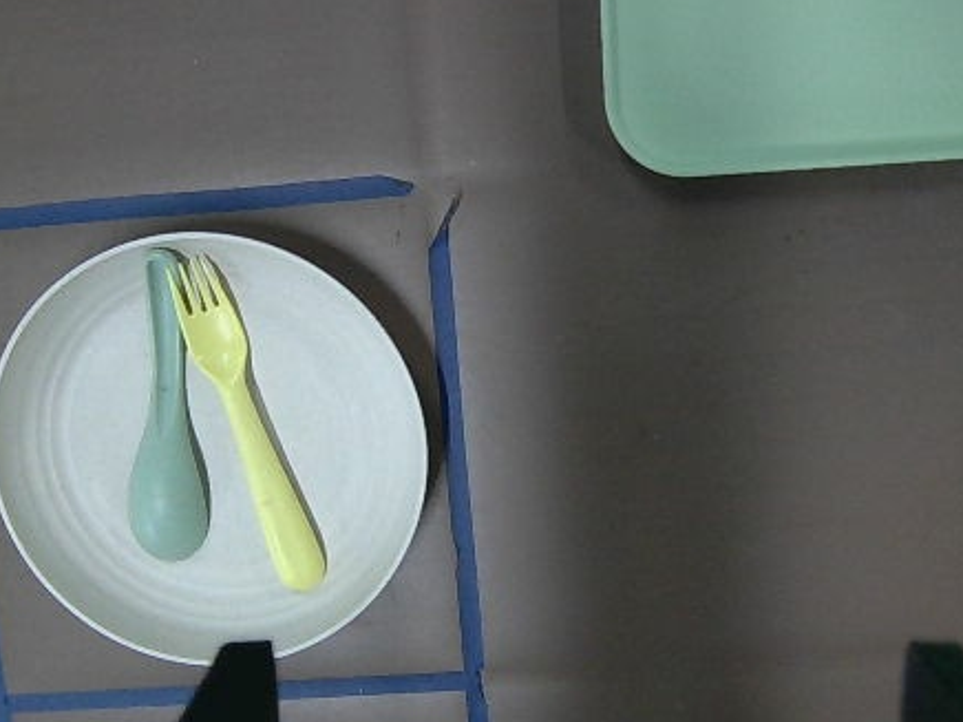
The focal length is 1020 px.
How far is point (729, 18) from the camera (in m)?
0.429
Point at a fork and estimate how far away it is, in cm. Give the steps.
Position in the image: (215, 334)
Opposite edges: (187, 261), (310, 588)
Apparent size = √((310 − 187)² + (588 − 261)²) = 349 px
Real size ≈ 16.2 cm
Distance = focal length × real size ÷ apparent size = 1020 × 16.2 ÷ 349 = 47.3 cm
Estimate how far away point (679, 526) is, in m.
0.473
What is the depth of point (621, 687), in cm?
48.8
